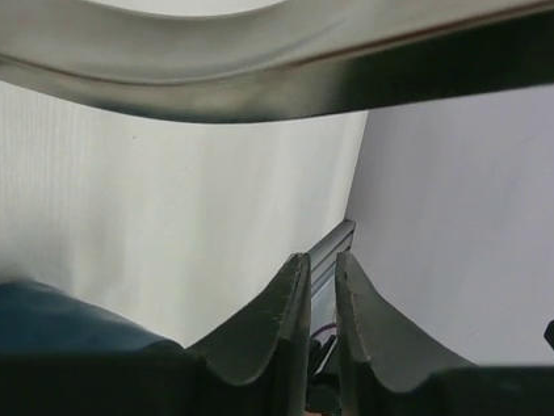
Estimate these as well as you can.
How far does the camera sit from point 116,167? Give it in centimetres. It's about 28.8 centimetres away.
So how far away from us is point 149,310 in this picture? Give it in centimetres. The depth is 36.9 centimetres.
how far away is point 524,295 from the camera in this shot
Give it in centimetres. 74.8 centimetres from the camera.
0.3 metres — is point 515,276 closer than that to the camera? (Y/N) N
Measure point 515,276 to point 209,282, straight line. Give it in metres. roughly 0.518 metres
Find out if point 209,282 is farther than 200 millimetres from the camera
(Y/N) Y
